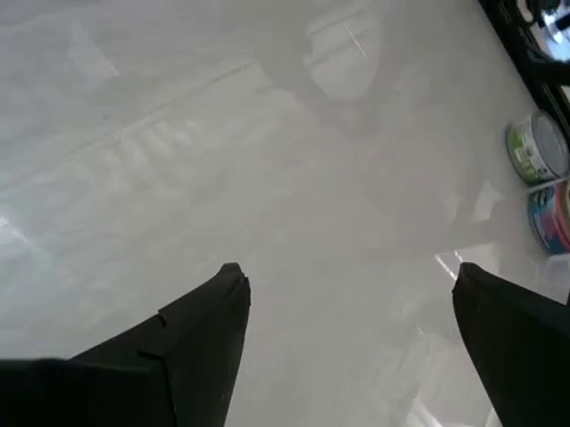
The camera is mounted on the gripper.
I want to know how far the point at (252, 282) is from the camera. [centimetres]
21.4

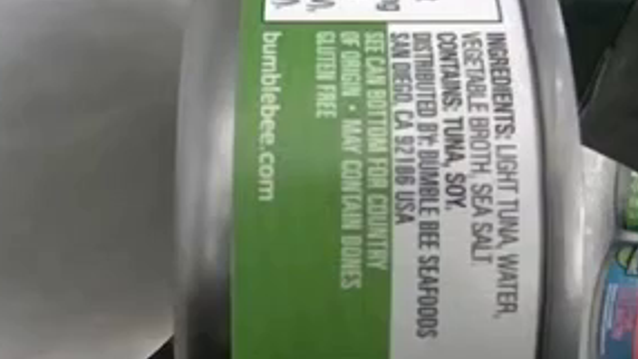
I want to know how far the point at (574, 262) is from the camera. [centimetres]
6.5

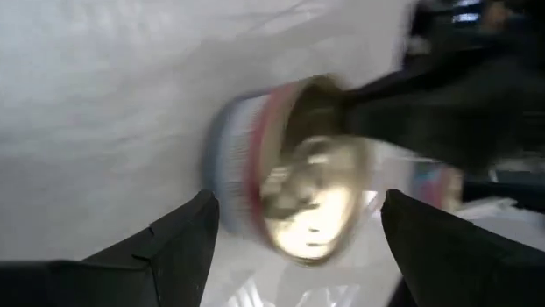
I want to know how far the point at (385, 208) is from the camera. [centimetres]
10.1

